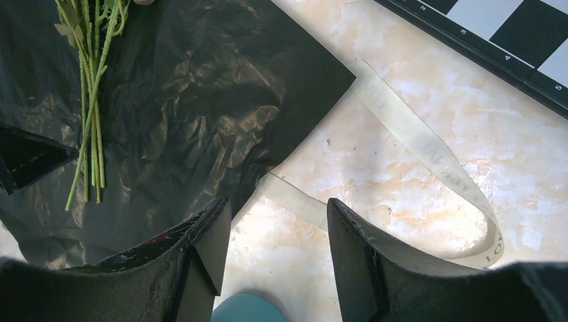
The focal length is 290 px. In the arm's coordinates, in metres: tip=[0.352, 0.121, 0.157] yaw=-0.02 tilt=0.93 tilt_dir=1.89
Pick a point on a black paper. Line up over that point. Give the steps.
Black paper: pixel (224, 84)
Spot straight below the gripper: (337, 183)
Offset right in the picture ≈ -0.125 m
Offset up in the picture ≈ 0.106 m
Picture right, in the arm's axes = (cos(yaw), sin(yaw)) = (cos(-0.02), sin(-0.02)) = (1.000, -0.020)
Picture up, in the arm's axes = (-sin(yaw), cos(yaw)) = (0.020, 1.000)
Move = offset right · picture right + offset up · picture up = -0.125 · (1.000, -0.020) + 0.106 · (0.020, 1.000) = (-0.123, 0.108) m
Target = tip + move = (0.352, 0.121) + (-0.123, 0.108) = (0.229, 0.229) m
Length of the move = √((-0.123)² + 0.108²) = 0.164 m
Lined up already (within 0.02 m)? 0.164 ≥ 0.02, so no
